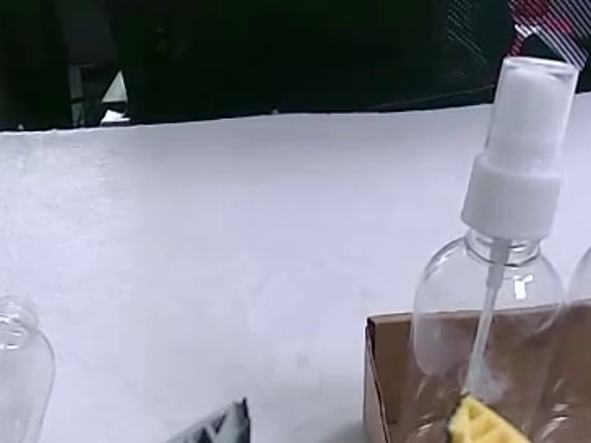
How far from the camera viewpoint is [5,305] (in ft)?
1.093

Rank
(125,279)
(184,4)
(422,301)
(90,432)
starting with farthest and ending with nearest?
(184,4)
(125,279)
(90,432)
(422,301)

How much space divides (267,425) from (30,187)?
219 mm

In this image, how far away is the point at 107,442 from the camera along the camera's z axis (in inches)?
10.62

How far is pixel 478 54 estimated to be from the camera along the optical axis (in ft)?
1.996

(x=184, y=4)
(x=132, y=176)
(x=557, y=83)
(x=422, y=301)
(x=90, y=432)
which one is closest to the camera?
(x=557, y=83)

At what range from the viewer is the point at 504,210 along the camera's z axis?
0.593 feet

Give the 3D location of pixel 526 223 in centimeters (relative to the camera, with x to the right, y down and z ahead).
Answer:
(5.7, 0.0, 18.2)

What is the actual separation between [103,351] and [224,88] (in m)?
0.365

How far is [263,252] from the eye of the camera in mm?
364

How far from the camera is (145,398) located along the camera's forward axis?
287 millimetres

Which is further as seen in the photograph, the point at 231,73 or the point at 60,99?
the point at 60,99

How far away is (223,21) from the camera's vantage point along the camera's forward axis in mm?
591

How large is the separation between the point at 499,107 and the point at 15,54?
157.6cm

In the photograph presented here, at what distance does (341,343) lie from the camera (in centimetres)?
31.1

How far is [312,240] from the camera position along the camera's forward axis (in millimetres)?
373

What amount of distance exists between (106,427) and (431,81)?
439 mm

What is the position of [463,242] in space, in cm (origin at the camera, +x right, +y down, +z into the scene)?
(4.5, 0.6, 19.4)

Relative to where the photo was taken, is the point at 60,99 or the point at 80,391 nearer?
the point at 80,391

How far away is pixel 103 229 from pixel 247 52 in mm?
274

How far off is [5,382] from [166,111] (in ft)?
1.318

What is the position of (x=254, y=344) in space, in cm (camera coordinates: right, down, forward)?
(-1.8, 5.3, 31.1)

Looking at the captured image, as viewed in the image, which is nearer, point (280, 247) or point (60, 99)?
point (280, 247)
